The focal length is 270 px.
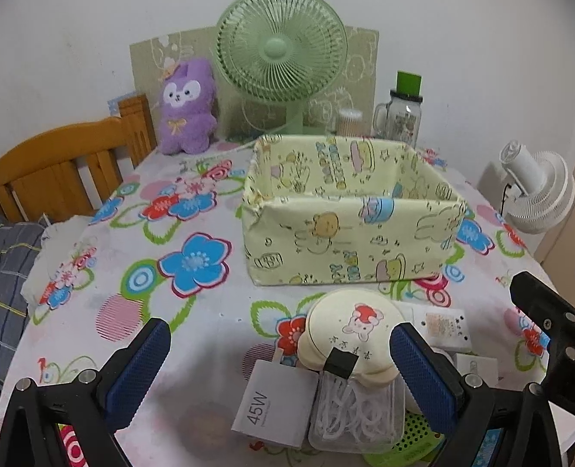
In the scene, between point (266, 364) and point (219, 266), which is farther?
point (219, 266)

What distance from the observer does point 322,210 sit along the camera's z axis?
19.0 cm

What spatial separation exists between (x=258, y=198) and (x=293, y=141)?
14.9 cm

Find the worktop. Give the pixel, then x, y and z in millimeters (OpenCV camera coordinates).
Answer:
(198, 332), at (-78, 87, 213)

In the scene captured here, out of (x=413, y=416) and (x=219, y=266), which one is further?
(x=219, y=266)

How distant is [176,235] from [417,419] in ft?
1.070

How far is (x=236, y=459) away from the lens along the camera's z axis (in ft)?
0.424

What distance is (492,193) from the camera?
2.457ft

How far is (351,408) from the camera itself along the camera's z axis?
13.7 centimetres

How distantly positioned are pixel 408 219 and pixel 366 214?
1.53 inches

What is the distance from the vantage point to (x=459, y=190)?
423 millimetres

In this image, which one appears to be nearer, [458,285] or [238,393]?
[238,393]

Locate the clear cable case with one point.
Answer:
[355, 413]

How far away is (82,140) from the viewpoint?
1.761ft

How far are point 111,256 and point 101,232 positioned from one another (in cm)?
7.2

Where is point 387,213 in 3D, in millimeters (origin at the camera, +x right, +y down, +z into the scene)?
(78, -16, 195)

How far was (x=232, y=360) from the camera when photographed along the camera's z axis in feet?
0.634

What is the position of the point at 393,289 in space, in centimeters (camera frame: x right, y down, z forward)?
(10.8, 5.6, 24.9)

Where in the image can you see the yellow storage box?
(351,241)

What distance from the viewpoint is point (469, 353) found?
7.30 inches
